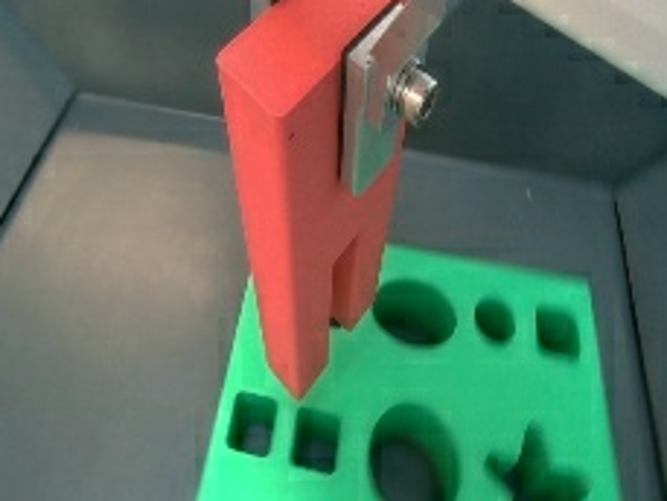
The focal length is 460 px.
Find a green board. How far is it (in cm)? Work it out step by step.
Position in the image: (458, 441)
Opposite edges: (216, 422), (607, 422)
Size in pixels = 607 - 216 = 391 px
Actual size: about 23.1 cm
Depth = focal length * actual size / size in pixels = 460 * 23.1 / 391 = 27.2 cm
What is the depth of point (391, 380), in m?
0.281
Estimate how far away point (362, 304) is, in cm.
22.5
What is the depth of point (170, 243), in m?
0.392
